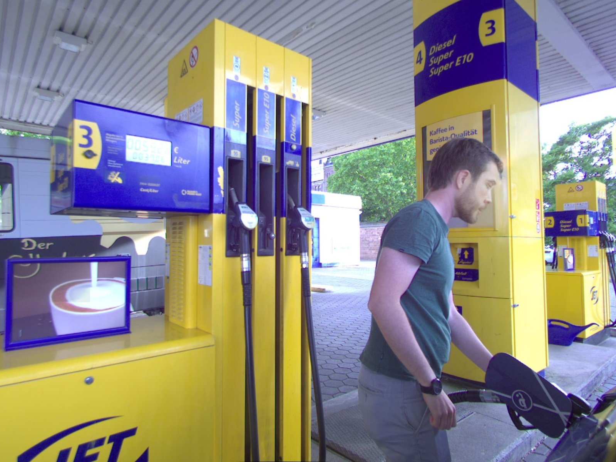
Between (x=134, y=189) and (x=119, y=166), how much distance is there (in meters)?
0.25

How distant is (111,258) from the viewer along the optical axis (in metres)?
4.85

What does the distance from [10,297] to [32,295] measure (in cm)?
20

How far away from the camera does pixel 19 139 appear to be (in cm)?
434

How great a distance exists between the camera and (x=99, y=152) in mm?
1255

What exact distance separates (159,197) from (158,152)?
0.24 metres

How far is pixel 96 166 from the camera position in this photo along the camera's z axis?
3.87ft

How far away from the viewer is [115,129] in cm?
116

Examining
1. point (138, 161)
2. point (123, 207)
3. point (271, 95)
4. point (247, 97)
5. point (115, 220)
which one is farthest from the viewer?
point (115, 220)

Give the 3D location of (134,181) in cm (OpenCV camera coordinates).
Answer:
(-67, -18, 143)

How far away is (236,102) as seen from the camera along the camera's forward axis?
5.65ft

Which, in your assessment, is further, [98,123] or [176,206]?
[176,206]

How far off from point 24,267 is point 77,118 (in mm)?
3965

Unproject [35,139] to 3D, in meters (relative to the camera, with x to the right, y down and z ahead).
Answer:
(-3.31, -1.08, 4.47)

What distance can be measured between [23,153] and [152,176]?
4.22m

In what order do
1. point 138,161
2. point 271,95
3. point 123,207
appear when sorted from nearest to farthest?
point 138,161
point 123,207
point 271,95

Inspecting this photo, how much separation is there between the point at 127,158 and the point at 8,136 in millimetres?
4330

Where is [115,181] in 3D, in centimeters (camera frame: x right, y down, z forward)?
(-59, -15, 115)

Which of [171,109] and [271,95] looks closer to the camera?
[171,109]

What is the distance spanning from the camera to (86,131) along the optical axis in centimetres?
125

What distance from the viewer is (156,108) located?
1.35 meters

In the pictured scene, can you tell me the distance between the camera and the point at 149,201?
1429mm

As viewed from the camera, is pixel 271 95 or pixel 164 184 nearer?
pixel 164 184
